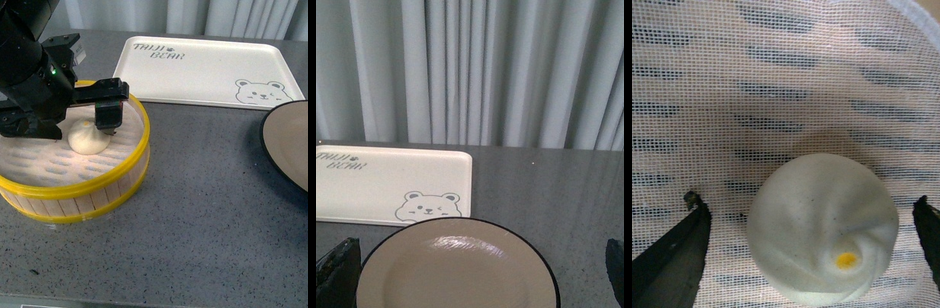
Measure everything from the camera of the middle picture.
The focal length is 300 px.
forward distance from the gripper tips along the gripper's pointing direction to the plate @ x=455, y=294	0.17 m
